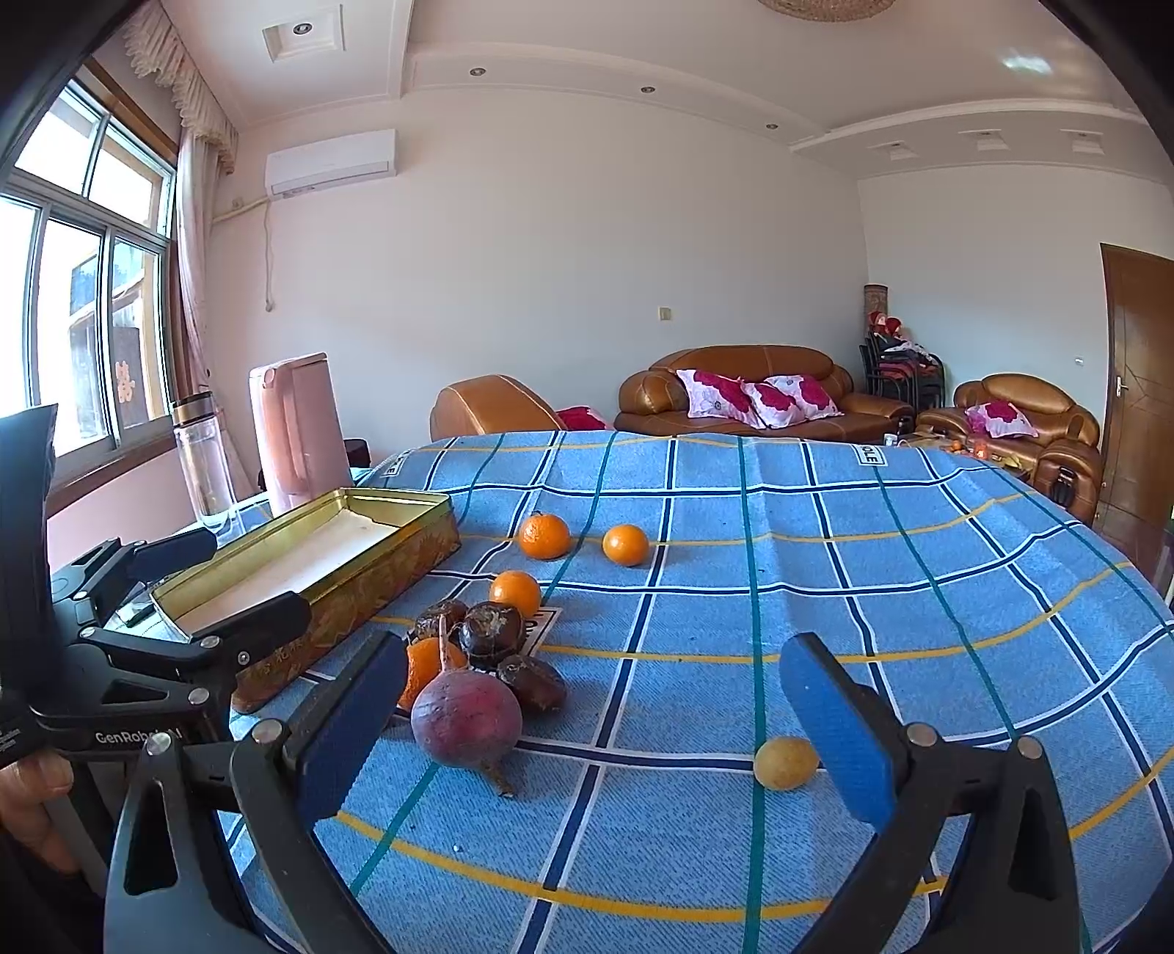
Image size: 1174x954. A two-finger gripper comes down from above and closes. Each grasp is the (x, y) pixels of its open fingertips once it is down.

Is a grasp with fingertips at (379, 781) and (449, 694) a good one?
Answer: No

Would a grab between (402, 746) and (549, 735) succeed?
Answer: Yes

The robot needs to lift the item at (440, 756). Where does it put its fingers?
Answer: [[403, 727], [552, 749]]

